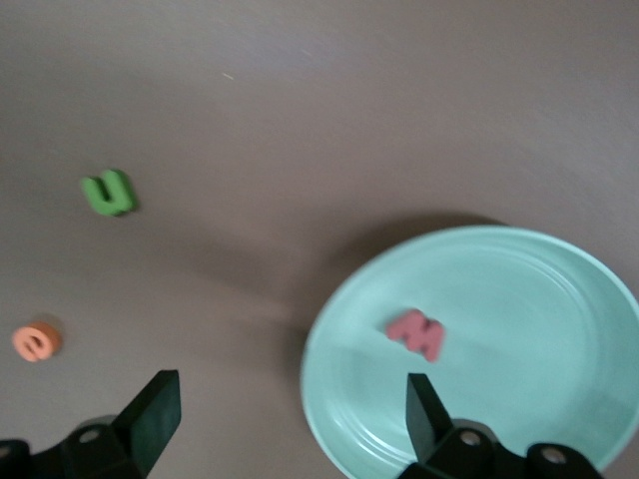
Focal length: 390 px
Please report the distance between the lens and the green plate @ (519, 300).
228 millimeters

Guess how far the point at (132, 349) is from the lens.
260 millimeters

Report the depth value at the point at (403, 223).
224 millimeters

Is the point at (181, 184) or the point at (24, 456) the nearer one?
The point at (24, 456)

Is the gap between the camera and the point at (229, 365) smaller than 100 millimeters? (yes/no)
No

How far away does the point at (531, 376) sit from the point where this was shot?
243 millimeters

